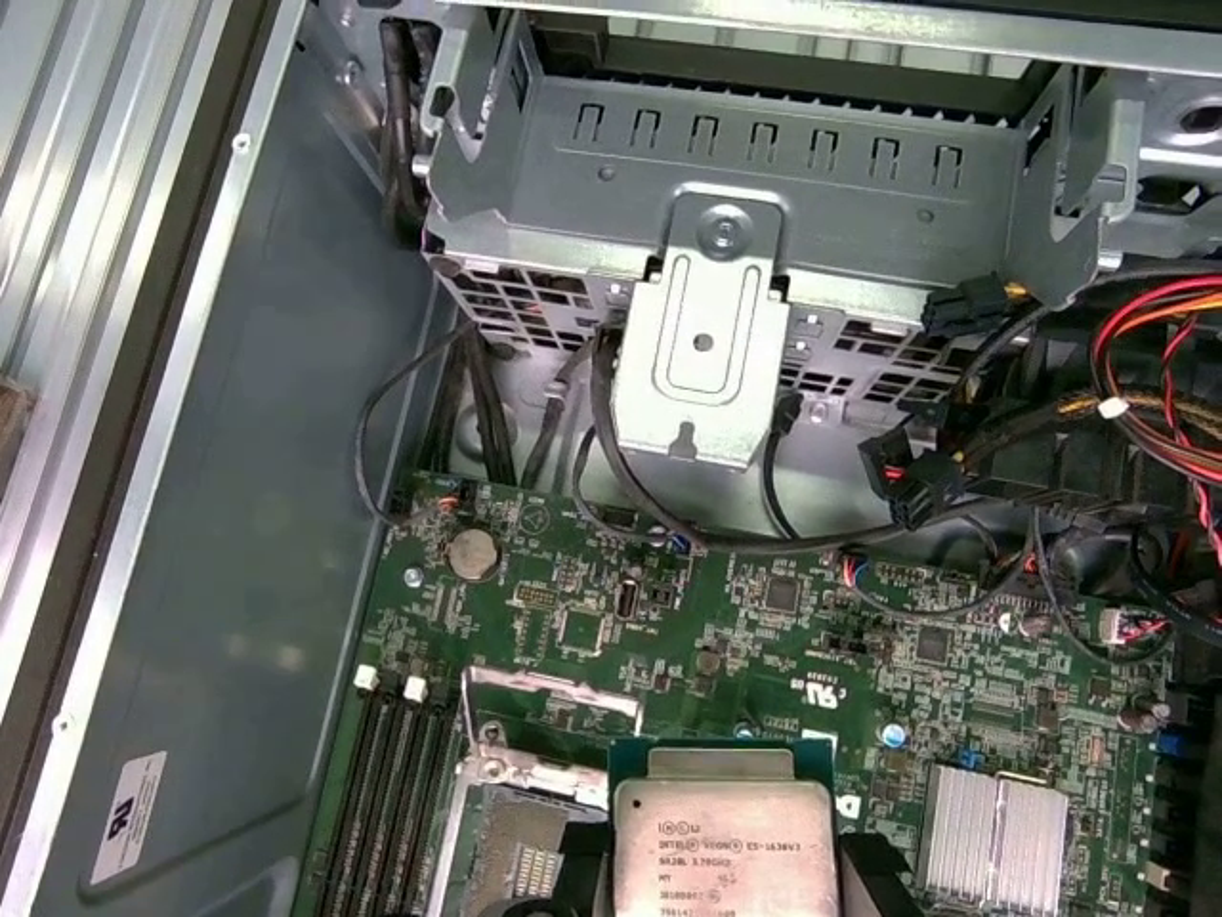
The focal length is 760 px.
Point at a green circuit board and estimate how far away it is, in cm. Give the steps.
Position in the image: (736, 644)
Opposite edges: (385, 548), (1151, 779)
Apparent span = √((1151 - 385)² + (779 - 548)²) = 800 px
Real span ≈ 27.0 cm
Depth = focal length × real span / apparent span = 760 × 27.0 / 800 = 25.6 cm
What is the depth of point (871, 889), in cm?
12.8
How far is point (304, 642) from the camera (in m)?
0.231
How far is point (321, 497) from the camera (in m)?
0.221
